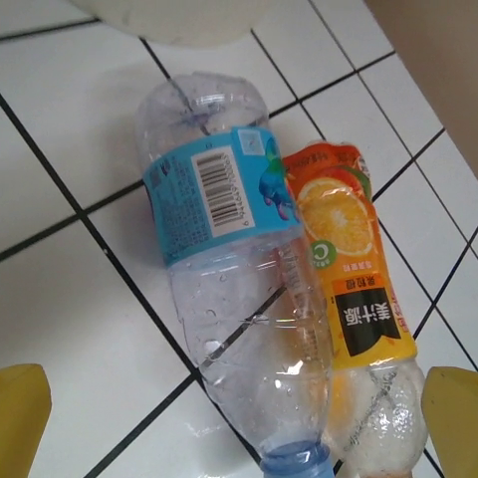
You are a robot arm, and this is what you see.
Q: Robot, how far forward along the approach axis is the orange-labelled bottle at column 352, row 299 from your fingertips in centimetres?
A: 9.9 cm more.
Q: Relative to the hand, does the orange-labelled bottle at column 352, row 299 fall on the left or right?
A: right
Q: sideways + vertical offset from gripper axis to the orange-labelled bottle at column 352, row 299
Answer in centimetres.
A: You'd move 6.0 cm to the right and 4.4 cm down.
